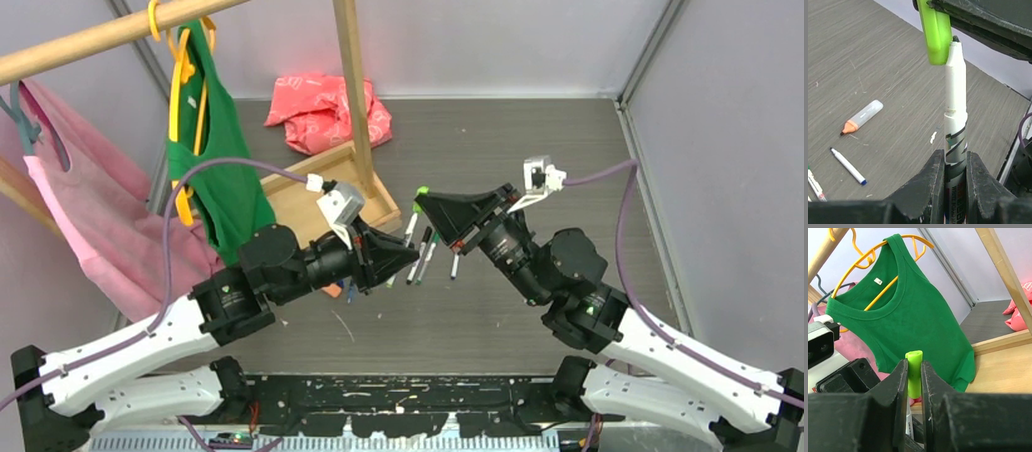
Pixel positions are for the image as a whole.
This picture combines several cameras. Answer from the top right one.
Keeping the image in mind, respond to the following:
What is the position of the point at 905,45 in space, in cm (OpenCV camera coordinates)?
(-3.5, -16.7, 70.1)

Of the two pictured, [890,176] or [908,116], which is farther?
[908,116]

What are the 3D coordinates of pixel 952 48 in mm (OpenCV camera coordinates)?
(13, -25, 105)

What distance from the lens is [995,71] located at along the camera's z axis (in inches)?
30.39

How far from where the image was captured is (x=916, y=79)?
0.63 metres

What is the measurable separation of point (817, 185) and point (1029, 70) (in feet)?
1.94

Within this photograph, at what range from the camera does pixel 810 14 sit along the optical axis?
680mm

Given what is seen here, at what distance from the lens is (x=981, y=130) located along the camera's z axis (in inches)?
23.22

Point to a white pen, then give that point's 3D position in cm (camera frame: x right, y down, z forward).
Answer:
[955,107], at (1.4, -0.2, 10.8)

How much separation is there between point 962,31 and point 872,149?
0.40 metres

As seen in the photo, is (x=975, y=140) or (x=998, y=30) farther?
(x=975, y=140)

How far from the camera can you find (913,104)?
58.5 centimetres

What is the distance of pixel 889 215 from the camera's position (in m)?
0.04

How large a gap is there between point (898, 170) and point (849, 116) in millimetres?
140

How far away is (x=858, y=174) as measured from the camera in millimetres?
450

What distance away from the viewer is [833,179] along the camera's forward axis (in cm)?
44.5

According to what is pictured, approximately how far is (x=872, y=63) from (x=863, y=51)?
0.132 ft
